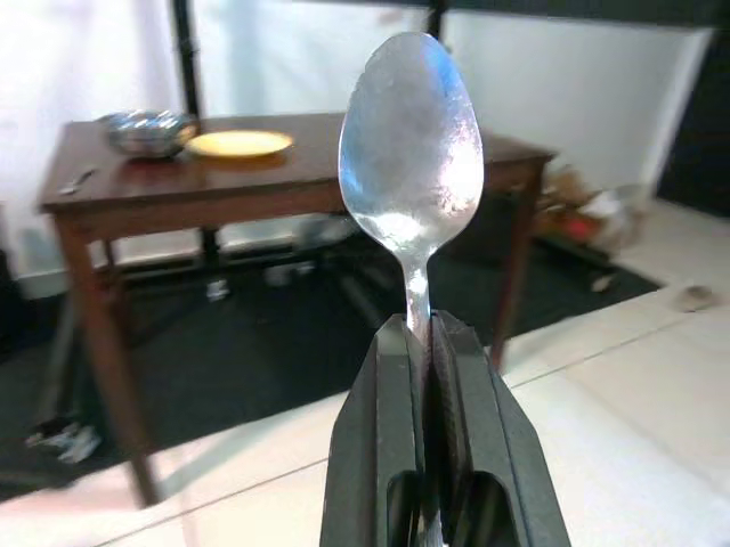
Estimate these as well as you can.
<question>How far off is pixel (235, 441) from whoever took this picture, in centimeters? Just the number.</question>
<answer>100.9</answer>
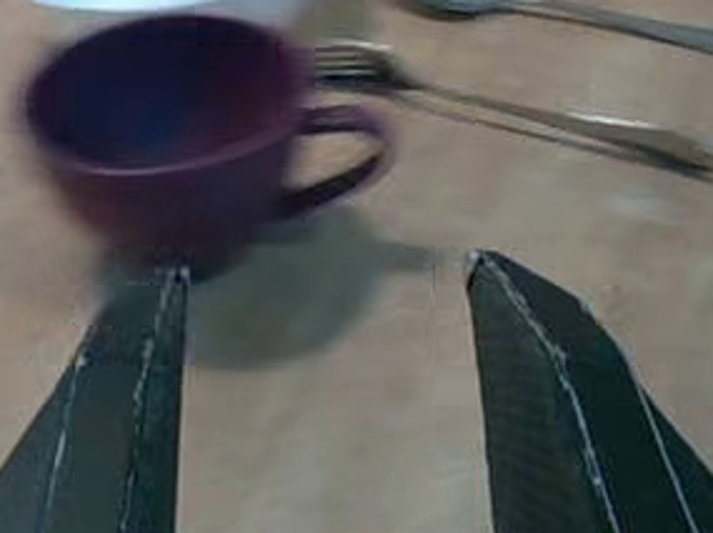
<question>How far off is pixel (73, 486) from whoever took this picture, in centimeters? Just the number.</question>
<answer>7.4</answer>
